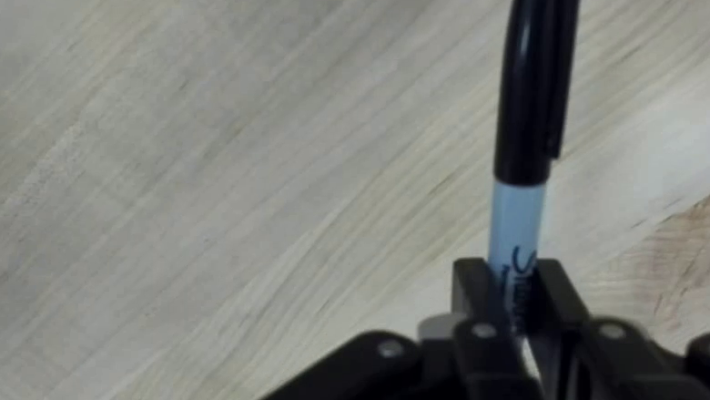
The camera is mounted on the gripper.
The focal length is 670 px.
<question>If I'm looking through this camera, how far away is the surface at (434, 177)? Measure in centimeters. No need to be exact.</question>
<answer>approximately 23cm</answer>
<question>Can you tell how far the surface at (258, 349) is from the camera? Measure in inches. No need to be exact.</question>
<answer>approximately 11in</answer>
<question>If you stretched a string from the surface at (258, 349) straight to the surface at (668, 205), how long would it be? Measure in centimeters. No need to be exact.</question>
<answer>approximately 17cm</answer>
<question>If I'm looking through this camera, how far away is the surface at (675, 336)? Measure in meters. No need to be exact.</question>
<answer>approximately 0.25m</answer>
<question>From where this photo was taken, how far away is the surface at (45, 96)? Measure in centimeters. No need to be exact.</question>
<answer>approximately 23cm</answer>
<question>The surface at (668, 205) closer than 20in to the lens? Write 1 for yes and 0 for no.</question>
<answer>1</answer>
